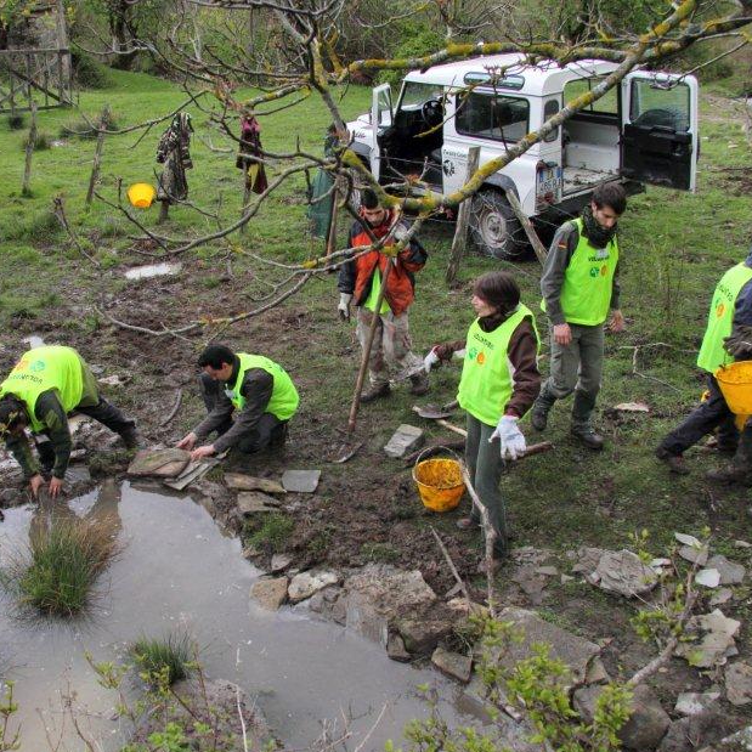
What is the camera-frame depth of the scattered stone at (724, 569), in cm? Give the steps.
Opposite edges: (706, 562), (743, 580)
Real size across the line of sight ≈ 22.9 cm
Size in pixels = √((743 - 706)² + (580 - 562)²) = 41 px
Focal length ≈ 800 px
Distance from the camera = focal length × real size / size in pixels = 800 × 22.9 / 41 = 446.8 cm
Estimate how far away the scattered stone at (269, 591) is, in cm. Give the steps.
Opposite edges: (250, 593), (287, 593)
Real size across the line of sight ≈ 22.4 cm
Size in pixels = 287 - 250 = 37 px
Distance from the camera = focal length × real size / size in pixels = 800 × 22.4 / 37 = 484.3 cm
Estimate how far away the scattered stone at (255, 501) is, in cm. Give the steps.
Opposite edges: (236, 503), (280, 503)
Real size across the line of sight ≈ 30.1 cm
Size in pixels = 280 - 236 = 44 px
Distance from the camera = focal length × real size / size in pixels = 800 × 30.1 / 44 = 547.3 cm
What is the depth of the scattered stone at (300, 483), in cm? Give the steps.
Opposite edges: (280, 481), (319, 481)
Real size across the line of sight ≈ 27.7 cm
Size in pixels = 319 - 280 = 39 px
Distance from the camera = focal length × real size / size in pixels = 800 × 27.7 / 39 = 568.2 cm
